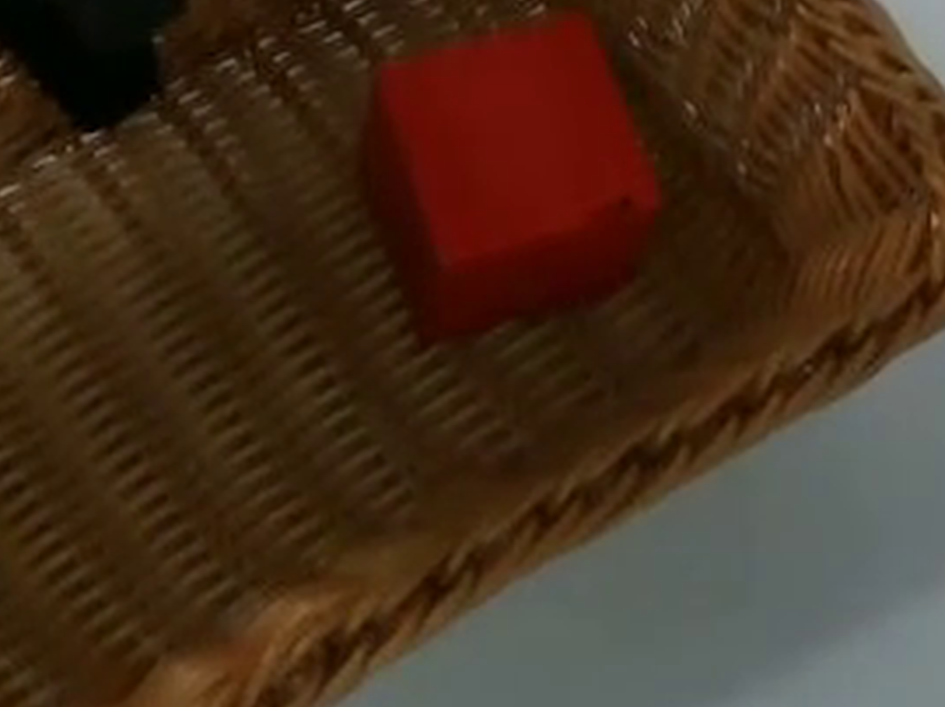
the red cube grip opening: 6.3 cm
